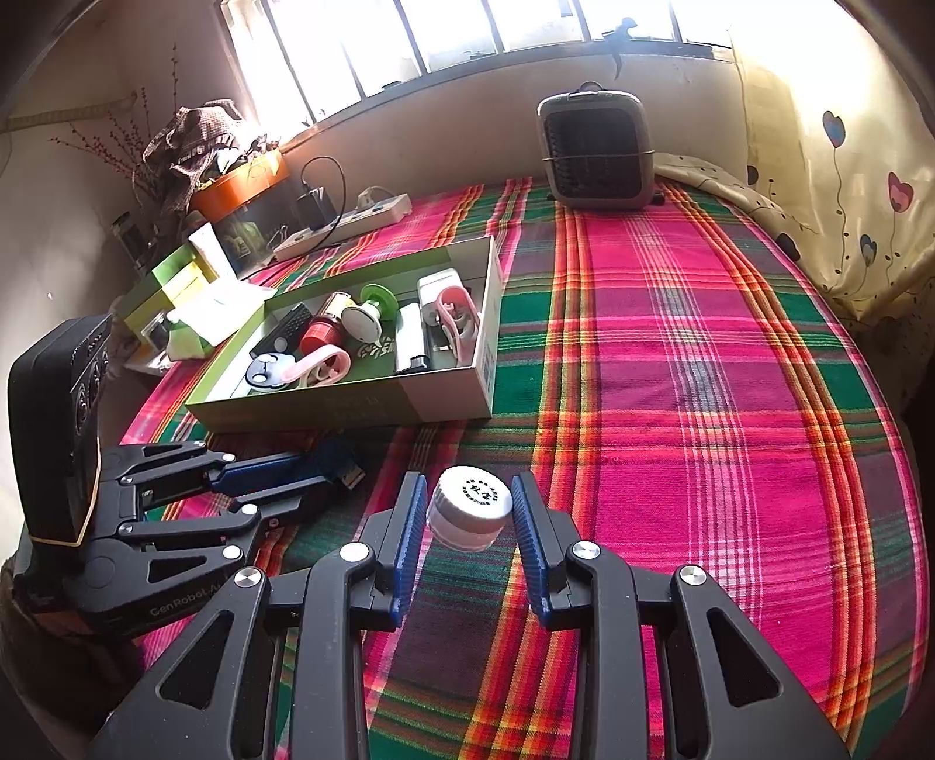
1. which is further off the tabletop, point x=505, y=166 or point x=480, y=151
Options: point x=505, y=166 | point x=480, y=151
point x=480, y=151
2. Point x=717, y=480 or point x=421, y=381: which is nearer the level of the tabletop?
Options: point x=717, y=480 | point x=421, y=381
point x=717, y=480
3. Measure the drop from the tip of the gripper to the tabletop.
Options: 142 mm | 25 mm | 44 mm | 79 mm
25 mm
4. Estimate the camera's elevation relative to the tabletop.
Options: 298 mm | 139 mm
139 mm
